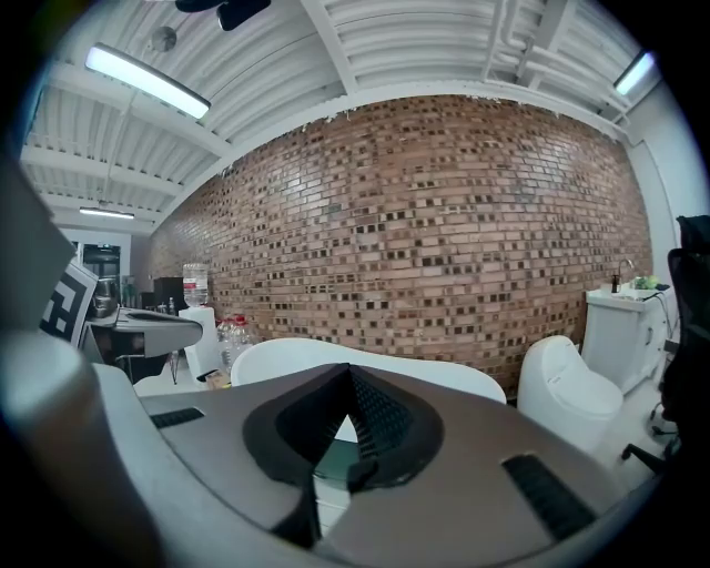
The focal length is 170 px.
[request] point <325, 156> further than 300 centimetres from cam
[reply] No.
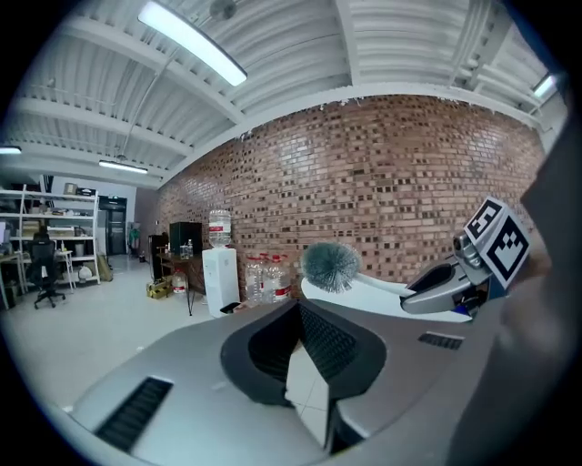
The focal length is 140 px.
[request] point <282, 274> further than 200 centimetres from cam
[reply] No.
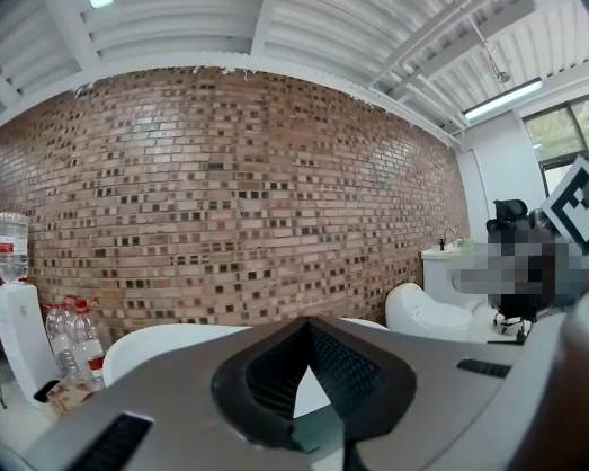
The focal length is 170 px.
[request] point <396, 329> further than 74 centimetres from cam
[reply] Yes.
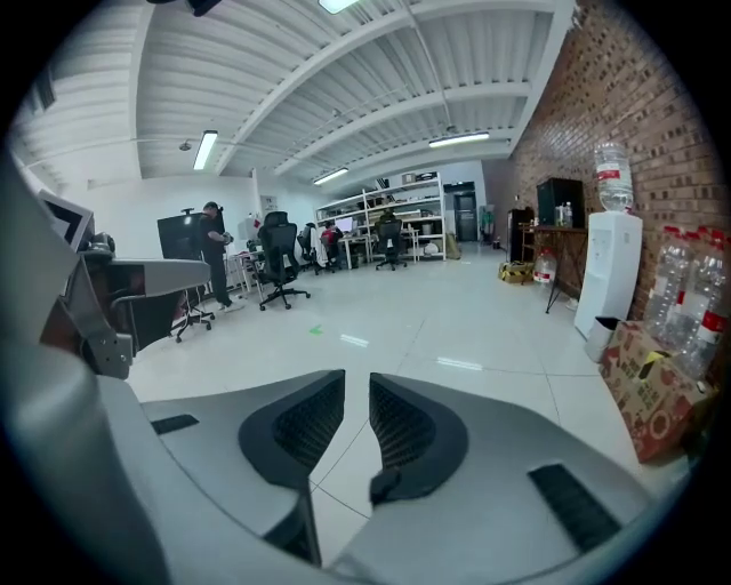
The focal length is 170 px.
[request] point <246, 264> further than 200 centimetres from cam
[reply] Yes.
